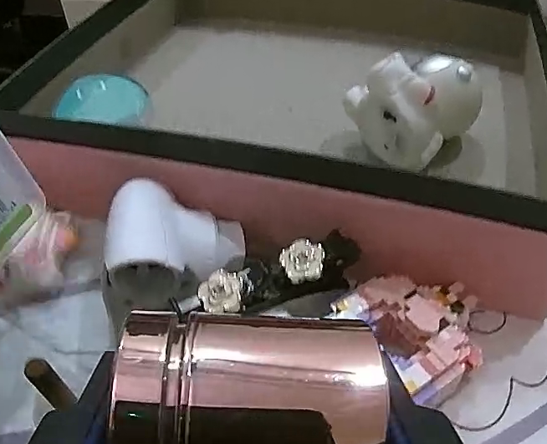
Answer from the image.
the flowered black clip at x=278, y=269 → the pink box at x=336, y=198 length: 0.033 m
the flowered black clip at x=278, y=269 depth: 0.187 m
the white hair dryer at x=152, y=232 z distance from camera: 0.178 m
